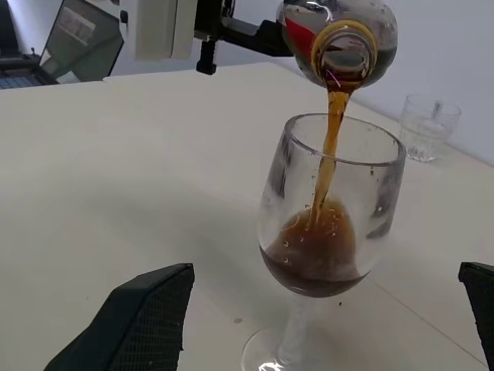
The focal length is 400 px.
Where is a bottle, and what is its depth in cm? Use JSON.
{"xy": [342, 37], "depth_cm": 18.2}
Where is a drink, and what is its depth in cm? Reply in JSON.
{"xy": [310, 257], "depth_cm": 19.3}
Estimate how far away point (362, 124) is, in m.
0.20
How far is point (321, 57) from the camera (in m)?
0.19
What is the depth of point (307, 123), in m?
0.19
